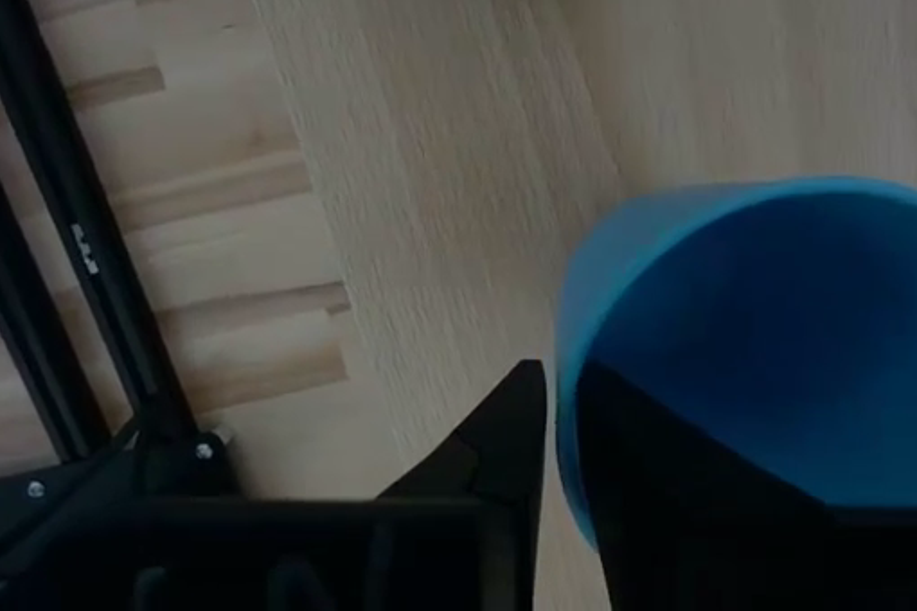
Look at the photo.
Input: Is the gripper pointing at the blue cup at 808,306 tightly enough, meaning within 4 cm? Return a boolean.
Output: false
